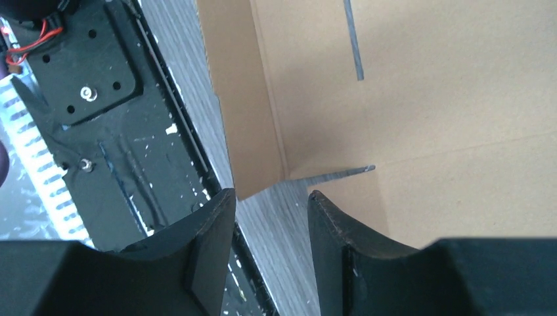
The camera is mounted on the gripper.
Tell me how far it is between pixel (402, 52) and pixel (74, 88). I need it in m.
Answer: Around 0.24 metres.
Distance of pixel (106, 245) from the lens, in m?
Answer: Around 0.22 metres.
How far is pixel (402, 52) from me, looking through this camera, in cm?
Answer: Roughly 19 centimetres from the viewpoint.
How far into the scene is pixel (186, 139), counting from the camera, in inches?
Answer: Looks like 8 inches.
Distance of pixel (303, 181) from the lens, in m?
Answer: I'd estimate 0.21 metres.
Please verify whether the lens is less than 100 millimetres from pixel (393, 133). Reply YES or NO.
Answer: NO
